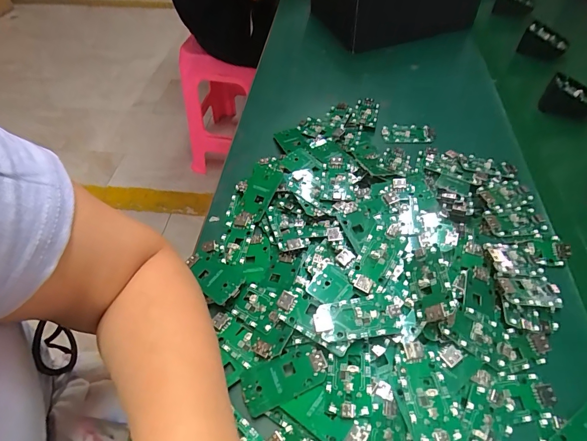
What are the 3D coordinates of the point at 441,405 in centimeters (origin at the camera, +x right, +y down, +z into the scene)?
(9.9, 12.4, 24.1)

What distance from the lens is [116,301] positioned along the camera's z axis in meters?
0.231

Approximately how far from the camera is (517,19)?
763mm

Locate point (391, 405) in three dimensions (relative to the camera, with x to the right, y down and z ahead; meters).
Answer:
(0.067, 0.126, 0.245)

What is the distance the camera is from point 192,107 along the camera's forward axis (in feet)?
4.283

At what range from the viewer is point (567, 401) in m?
0.256

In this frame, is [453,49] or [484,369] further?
[453,49]

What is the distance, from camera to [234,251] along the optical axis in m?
0.339

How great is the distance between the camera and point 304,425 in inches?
9.64

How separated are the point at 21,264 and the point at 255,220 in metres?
0.210

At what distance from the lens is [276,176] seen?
0.371 meters

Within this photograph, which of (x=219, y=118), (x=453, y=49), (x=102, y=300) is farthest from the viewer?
(x=219, y=118)

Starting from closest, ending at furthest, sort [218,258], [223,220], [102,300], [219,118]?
[102,300] → [218,258] → [223,220] → [219,118]

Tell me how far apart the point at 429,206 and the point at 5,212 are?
1.036 ft

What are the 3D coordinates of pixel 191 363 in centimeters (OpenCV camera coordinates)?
(-5.7, 7.9, 19.8)

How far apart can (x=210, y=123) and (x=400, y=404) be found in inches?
65.71

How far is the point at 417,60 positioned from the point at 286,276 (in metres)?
0.465

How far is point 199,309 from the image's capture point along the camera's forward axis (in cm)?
24.2

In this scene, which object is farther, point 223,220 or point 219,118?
point 219,118

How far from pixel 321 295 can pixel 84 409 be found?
226 millimetres

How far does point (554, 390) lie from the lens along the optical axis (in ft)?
0.849

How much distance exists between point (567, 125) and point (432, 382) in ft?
1.436
